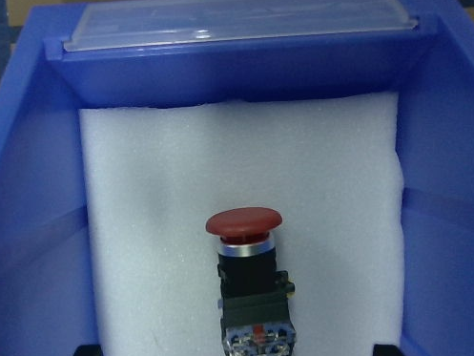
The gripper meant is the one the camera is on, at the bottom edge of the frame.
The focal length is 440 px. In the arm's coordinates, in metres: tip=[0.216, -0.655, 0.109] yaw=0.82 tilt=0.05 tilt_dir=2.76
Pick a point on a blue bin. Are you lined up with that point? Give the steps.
Blue bin: at (11, 231)
Going straight down, the gripper lands at: (234, 303)
Offset right in the image ≈ -0.083 m
Offset up in the image ≈ 0.045 m
Image right, in the arm's axes = (cos(yaw), sin(yaw)) = (cos(0.82), sin(0.82)) = (0.682, 0.731)
Image up, in the arm's axes = (-sin(yaw), cos(yaw)) = (-0.731, 0.682)
Move = offset right × image right + offset up × image up = -0.083 × (0.682, 0.731) + 0.045 × (-0.731, 0.682) = (-0.090, -0.030) m
Goal = tip + move = (0.216, -0.655) + (-0.090, -0.030) = (0.126, -0.685) m
Distance to move = √((-0.090)² + (-0.030)²) = 0.095 m
Lined up (within 0.02 m)? 0.095 ≥ 0.02, so no
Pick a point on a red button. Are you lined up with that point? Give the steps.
Red button: at (247, 225)
Going straight down, the gripper lands at: (234, 303)
Offset right in the image ≈ 0.006 m
Offset up in the image ≈ 0.039 m
Image right, in the arm's axes = (cos(yaw), sin(yaw)) = (cos(0.82), sin(0.82)) = (0.682, 0.731)
Image up, in the arm's axes = (-sin(yaw), cos(yaw)) = (-0.731, 0.682)
Move = offset right × image right + offset up × image up = 0.006 × (0.682, 0.731) + 0.039 × (-0.731, 0.682) = (-0.024, 0.031) m
Goal = tip + move = (0.216, -0.655) + (-0.024, 0.031) = (0.192, -0.624) m
Distance to move = √((-0.024)² + 0.031²) = 0.039 m
Lined up (within 0.02 m)? 0.039 ≥ 0.02, so no
